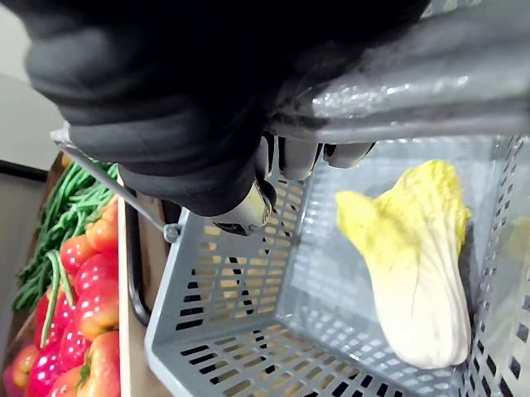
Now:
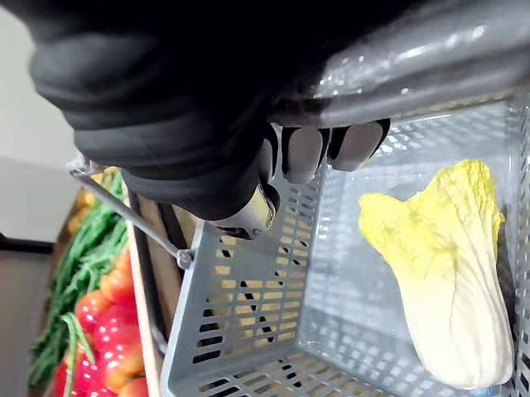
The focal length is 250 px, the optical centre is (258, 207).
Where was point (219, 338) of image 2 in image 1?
[202, 309]
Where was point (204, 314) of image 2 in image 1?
[189, 286]
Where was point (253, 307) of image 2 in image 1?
[237, 281]
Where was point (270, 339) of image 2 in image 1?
[250, 311]
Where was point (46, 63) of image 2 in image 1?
on the gripper
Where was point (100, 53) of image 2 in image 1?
on the gripper
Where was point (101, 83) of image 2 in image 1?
on the gripper
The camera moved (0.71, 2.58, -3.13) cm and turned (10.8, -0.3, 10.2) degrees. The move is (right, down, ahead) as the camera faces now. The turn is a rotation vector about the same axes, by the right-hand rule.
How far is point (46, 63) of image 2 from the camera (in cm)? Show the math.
Same point in image 1: it moves with the camera, so can't triangulate
Estimated depth ≈ 4.6 cm
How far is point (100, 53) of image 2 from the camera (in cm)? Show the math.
Same point in image 1: it moves with the camera, so can't triangulate
Estimated depth ≈ 4.2 cm
